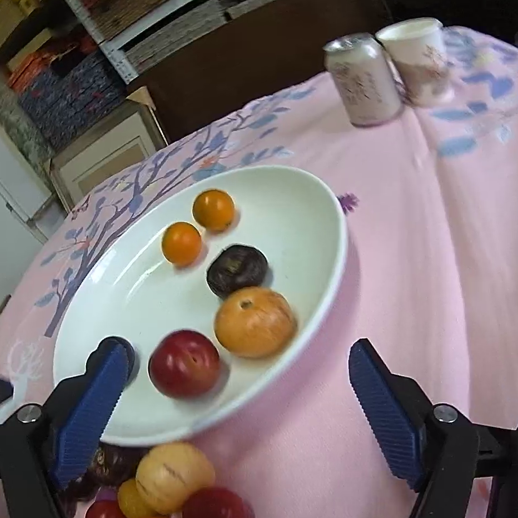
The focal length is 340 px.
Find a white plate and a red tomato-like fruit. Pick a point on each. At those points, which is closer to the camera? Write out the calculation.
White plate: pixel (133, 295), depth ≈ 31.4 cm
Red tomato-like fruit: pixel (183, 365), depth ≈ 17.2 cm
Compare the depths: 17.2 < 31.4
Answer: red tomato-like fruit
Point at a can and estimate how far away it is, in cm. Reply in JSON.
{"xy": [355, 61], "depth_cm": 28.0}
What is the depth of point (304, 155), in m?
0.350
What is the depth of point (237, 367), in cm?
19.6
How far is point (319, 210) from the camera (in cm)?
23.5
